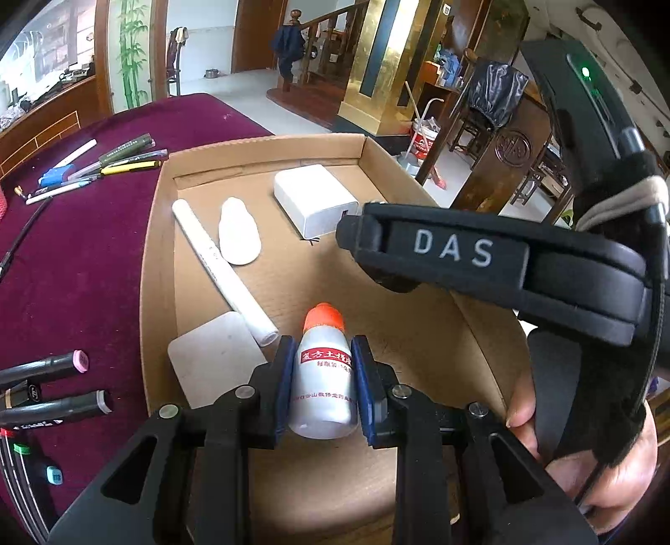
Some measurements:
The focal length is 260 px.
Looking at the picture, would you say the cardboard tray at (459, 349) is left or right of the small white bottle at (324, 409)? right
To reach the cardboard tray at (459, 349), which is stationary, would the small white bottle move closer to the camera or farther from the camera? farther
